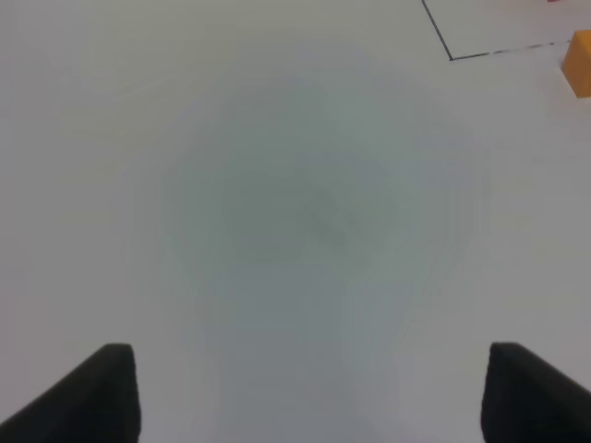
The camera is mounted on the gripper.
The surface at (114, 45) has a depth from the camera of 56.1 cm.
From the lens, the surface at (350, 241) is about 41.3 cm away.
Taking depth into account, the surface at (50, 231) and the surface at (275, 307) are 18.9 cm apart.
